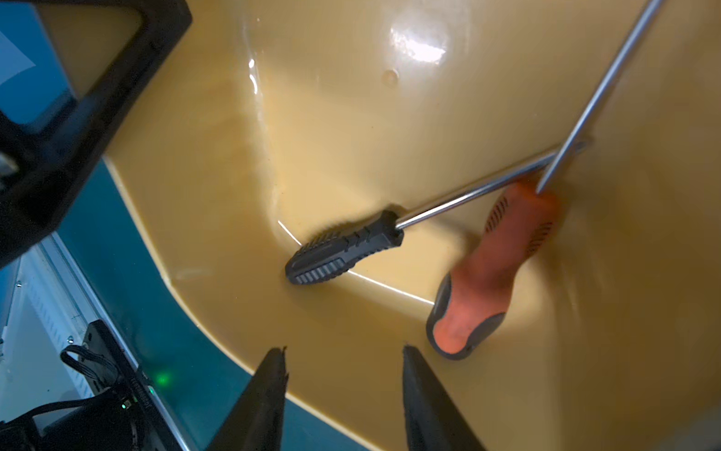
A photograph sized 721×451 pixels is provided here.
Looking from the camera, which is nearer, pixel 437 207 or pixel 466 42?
pixel 466 42

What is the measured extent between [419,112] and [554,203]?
0.183 feet

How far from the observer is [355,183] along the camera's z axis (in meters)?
0.147

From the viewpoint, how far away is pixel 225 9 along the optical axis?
0.120 meters

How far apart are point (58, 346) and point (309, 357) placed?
0.461m

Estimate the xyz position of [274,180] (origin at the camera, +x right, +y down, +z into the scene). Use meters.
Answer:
(-0.047, -0.023, 0.163)

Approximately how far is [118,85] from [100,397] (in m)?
0.339

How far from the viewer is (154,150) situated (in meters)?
0.112

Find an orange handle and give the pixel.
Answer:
[492,269]

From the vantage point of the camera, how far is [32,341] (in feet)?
1.393

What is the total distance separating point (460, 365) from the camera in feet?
0.476

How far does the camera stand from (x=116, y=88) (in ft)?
0.286

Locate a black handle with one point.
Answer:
(343,246)

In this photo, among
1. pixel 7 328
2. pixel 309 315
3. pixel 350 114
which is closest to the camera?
pixel 350 114

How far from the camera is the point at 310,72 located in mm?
129

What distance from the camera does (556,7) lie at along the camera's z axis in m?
0.094

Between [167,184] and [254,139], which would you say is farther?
[254,139]

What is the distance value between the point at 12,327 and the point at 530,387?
706 mm

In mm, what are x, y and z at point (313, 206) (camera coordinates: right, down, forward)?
(-26, -10, 163)
